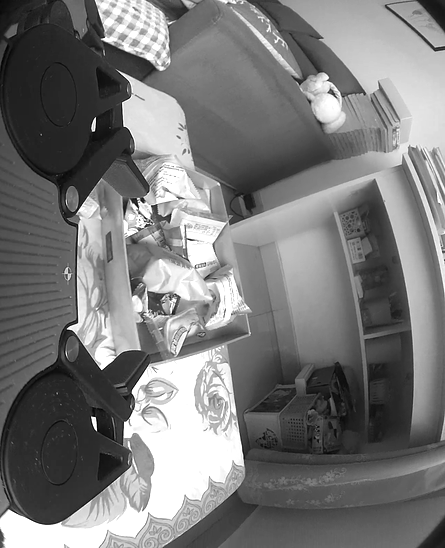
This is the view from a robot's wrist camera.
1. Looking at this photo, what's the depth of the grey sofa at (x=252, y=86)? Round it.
0.51 m
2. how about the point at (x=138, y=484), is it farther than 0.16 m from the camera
yes
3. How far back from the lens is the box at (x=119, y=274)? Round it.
0.24 m
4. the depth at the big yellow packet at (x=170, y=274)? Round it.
0.27 m
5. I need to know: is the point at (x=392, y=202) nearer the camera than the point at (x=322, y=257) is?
yes
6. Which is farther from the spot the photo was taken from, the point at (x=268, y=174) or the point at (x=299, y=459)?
the point at (x=268, y=174)
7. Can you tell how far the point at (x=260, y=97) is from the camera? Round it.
0.56 m
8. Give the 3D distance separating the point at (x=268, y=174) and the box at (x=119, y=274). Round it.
0.95 m
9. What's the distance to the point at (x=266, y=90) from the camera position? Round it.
0.53 m
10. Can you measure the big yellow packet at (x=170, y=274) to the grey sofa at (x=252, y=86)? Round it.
0.56 m
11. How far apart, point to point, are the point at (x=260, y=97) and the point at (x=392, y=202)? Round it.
0.46 m
